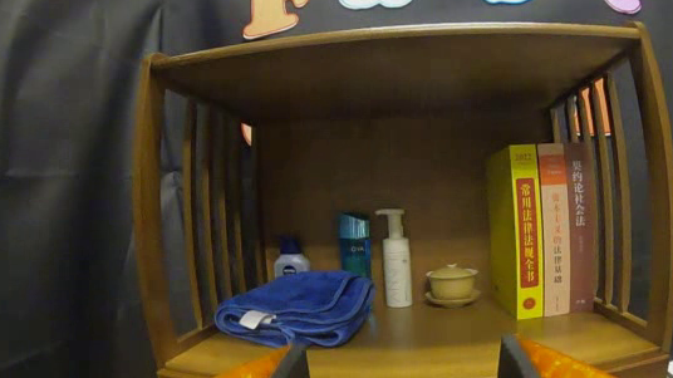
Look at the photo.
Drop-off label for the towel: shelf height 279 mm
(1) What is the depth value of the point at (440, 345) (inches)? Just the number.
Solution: 18.6
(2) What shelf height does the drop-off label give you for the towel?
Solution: The label gives a shelf height of 279 mm.
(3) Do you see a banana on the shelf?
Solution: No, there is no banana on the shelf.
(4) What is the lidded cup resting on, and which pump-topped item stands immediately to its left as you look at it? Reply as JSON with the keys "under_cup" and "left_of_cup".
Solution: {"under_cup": "saucer", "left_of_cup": "white pump bottle"}
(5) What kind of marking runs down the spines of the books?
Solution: Printed Chinese characters
